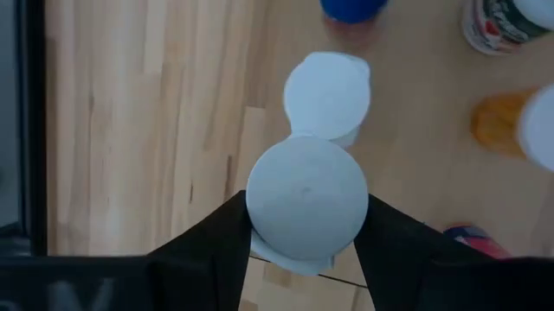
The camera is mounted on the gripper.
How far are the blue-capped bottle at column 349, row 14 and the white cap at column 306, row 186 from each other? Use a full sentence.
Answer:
Between the blue-capped bottle at column 349, row 14 and the white cap at column 306, row 186, the distance is 3.7 inches.
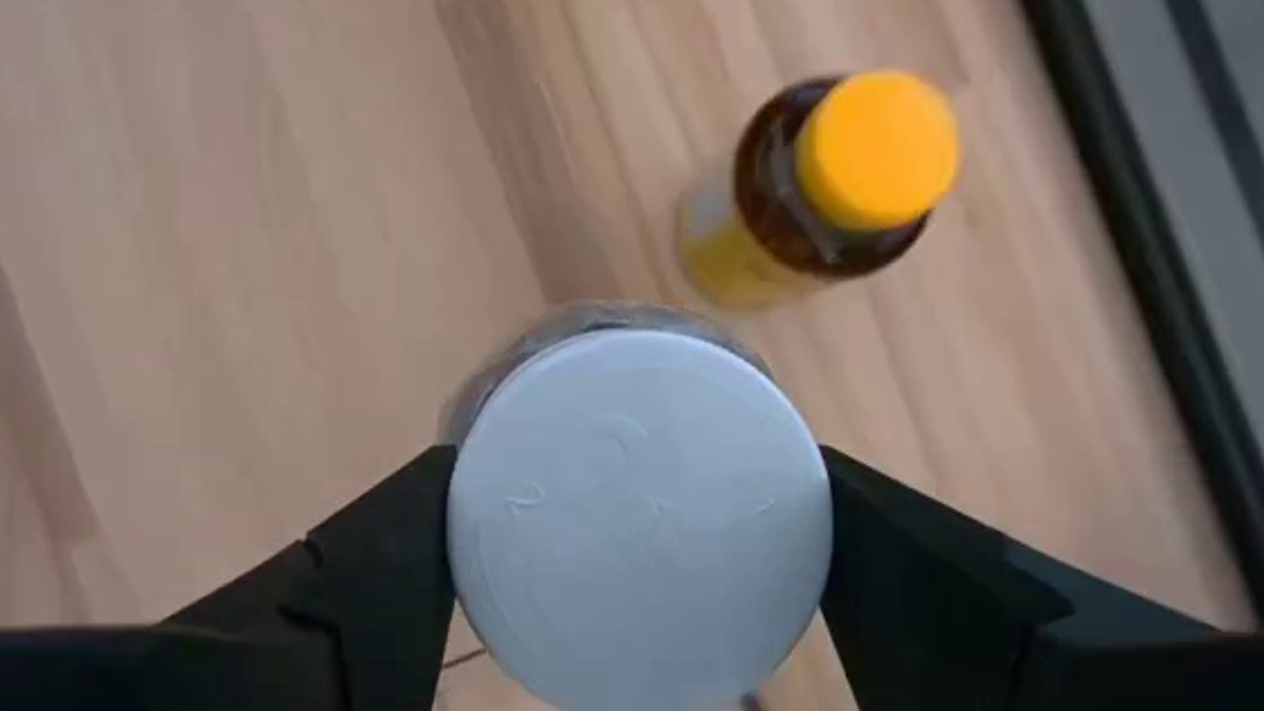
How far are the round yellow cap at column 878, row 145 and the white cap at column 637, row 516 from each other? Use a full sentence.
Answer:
Between the round yellow cap at column 878, row 145 and the white cap at column 637, row 516, the distance is 6.9 inches.
